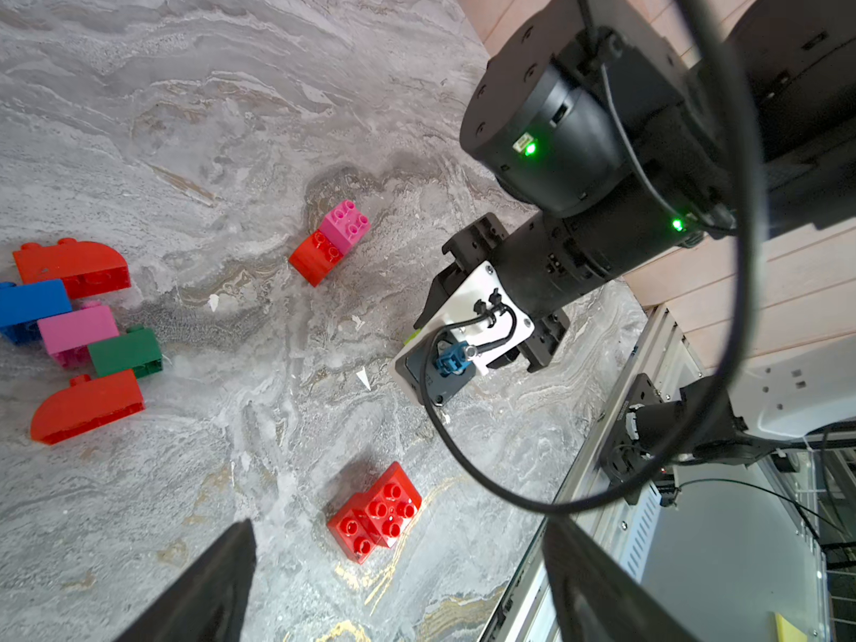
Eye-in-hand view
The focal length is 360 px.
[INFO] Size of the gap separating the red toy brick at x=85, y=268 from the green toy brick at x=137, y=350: 3.5 cm
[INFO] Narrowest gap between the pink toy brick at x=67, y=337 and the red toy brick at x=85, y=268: 1.4 cm
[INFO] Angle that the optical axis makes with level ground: 49 degrees
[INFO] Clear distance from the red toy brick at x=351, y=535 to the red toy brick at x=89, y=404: 13.7 cm
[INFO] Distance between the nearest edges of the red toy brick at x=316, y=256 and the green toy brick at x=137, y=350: 11.8 cm
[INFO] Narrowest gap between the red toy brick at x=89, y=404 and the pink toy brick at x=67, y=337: 1.3 cm
